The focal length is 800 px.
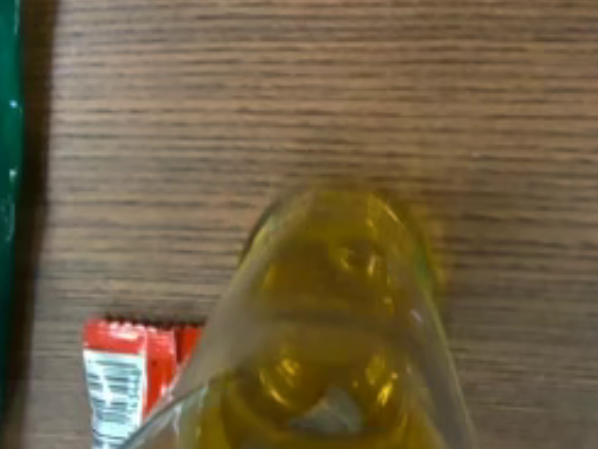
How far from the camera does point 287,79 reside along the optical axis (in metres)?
0.180

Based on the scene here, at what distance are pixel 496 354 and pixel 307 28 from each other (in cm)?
8.8

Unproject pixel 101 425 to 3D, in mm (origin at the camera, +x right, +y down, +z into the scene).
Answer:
(-50, 51, 201)

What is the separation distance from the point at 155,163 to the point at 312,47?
1.79 inches

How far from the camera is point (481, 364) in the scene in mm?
190

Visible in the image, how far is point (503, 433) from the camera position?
0.193 meters

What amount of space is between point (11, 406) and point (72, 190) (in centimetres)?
6.1

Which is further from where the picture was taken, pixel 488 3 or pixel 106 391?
pixel 106 391

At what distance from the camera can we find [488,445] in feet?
0.636

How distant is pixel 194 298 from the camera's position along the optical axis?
194 mm

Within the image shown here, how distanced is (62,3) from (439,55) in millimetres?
86

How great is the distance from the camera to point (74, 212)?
0.192 metres

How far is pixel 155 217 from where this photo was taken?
0.625 feet

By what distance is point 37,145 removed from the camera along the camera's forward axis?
19.0cm

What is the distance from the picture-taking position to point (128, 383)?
196 mm

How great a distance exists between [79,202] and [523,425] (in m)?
0.120

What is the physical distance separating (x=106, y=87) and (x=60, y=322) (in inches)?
2.37

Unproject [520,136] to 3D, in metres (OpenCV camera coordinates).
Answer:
(0.049, -0.020, 0.178)

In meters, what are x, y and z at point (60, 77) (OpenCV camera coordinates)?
(-0.056, -0.034, 0.185)
